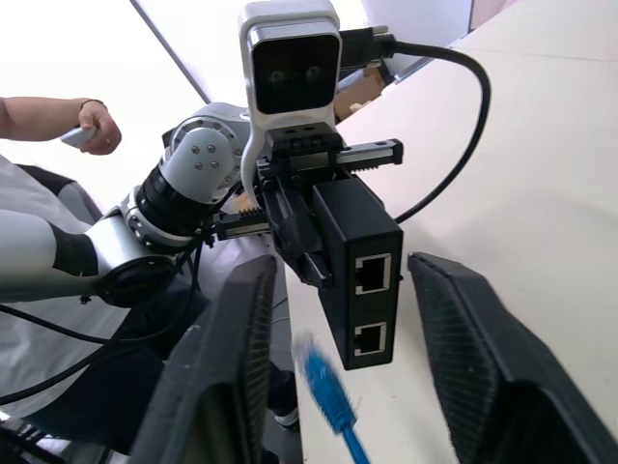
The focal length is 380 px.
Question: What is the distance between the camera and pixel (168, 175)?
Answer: 0.276m

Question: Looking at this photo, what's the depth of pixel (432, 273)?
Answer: 0.086m

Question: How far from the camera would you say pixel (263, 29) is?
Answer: 0.145m

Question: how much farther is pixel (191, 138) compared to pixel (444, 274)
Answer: 0.180m

